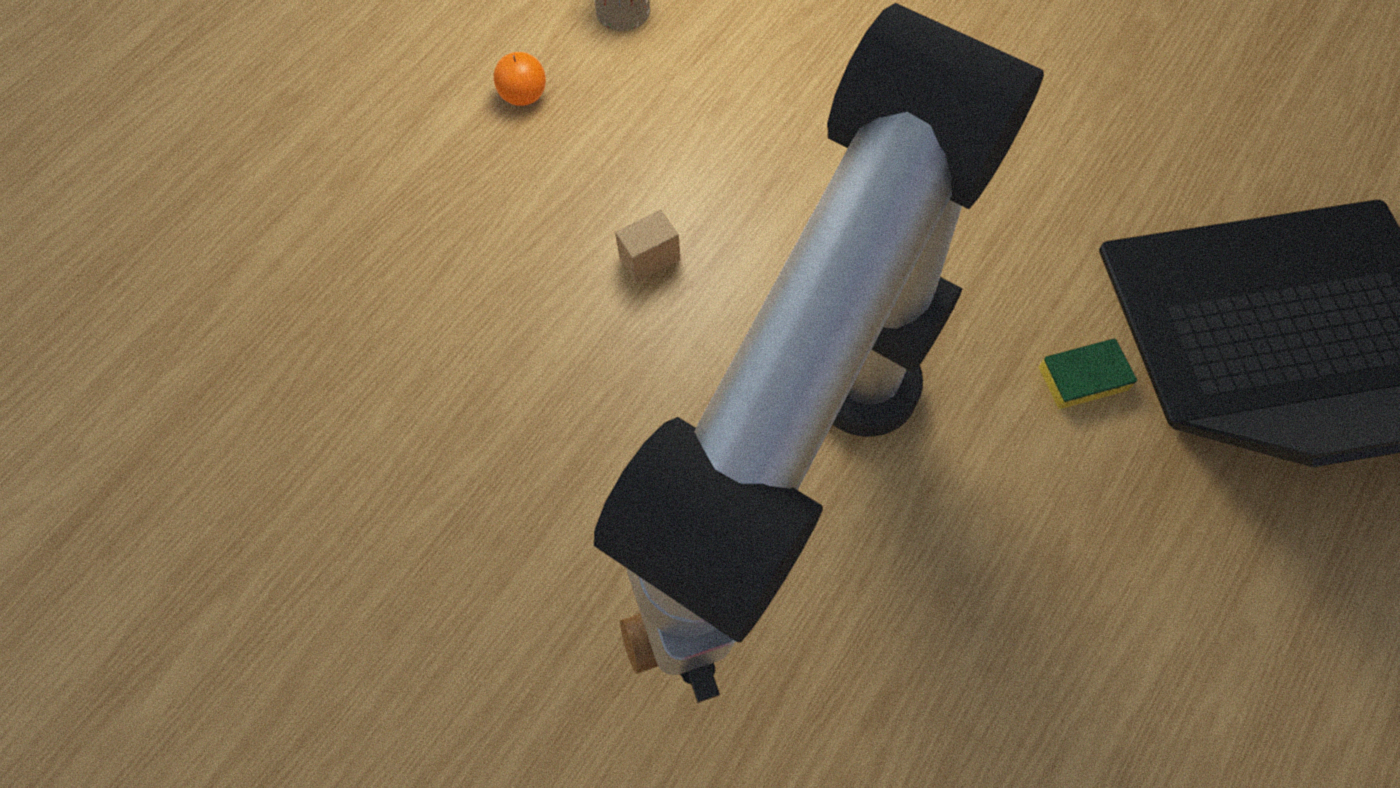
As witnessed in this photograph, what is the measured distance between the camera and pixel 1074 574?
0.985 metres

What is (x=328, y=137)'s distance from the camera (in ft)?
4.059

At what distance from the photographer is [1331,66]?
4.118ft

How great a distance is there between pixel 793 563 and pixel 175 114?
1.111 metres

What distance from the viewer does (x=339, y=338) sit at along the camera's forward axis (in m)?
1.115

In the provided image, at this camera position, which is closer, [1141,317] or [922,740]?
[922,740]

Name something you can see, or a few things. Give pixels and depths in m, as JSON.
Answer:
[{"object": "sponge", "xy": [1087, 373], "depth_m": 1.051}]

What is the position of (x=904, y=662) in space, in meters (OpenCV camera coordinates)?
(0.202, 0.265, 0.952)

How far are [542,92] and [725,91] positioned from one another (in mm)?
236

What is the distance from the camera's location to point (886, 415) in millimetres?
1024

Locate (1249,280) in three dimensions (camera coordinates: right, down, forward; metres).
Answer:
(0.632, -0.131, 1.111)

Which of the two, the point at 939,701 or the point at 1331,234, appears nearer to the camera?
the point at 939,701

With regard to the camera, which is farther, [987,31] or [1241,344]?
[987,31]

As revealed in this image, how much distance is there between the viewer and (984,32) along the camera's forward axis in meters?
1.290

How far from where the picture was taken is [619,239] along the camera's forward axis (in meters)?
1.102

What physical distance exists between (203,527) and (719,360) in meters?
0.581

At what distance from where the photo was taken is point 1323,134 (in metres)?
1.210

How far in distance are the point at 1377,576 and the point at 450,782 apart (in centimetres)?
94.3
